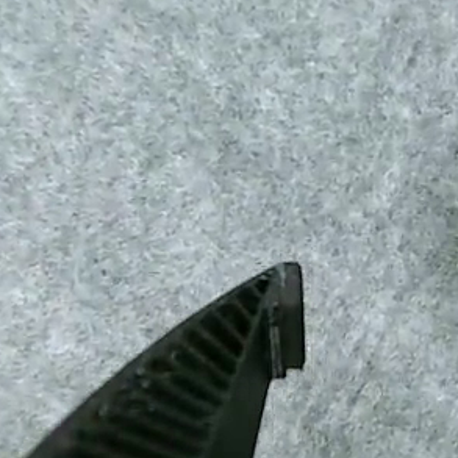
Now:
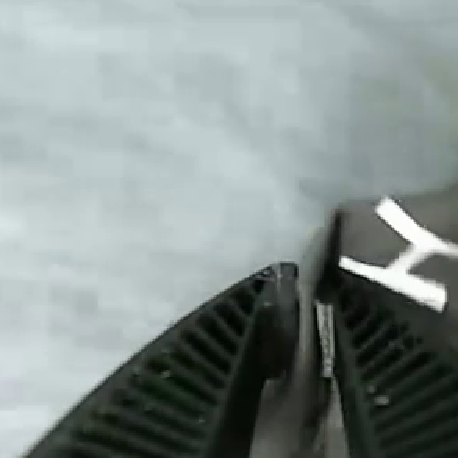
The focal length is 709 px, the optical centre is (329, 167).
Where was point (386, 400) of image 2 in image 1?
on the gripper
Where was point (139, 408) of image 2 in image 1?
on the gripper
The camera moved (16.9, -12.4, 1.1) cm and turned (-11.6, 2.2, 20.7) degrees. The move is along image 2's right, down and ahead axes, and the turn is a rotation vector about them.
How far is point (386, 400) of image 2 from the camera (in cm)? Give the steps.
In image 1: it moves with the camera, so can't triangulate
Depth ≈ 9.3 cm
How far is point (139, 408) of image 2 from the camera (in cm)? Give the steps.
In image 1: it moves with the camera, so can't triangulate
Depth ≈ 9.2 cm
